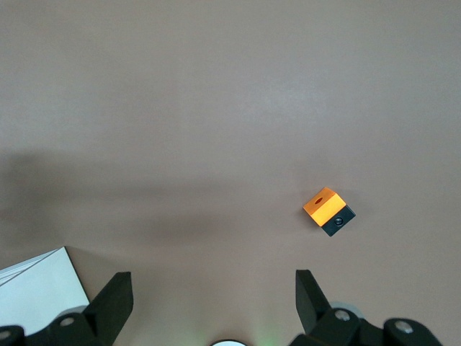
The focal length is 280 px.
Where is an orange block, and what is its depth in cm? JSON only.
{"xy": [327, 202], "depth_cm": 57.7}
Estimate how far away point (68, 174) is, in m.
0.66
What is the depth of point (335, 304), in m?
0.69
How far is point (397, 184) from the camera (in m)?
0.64
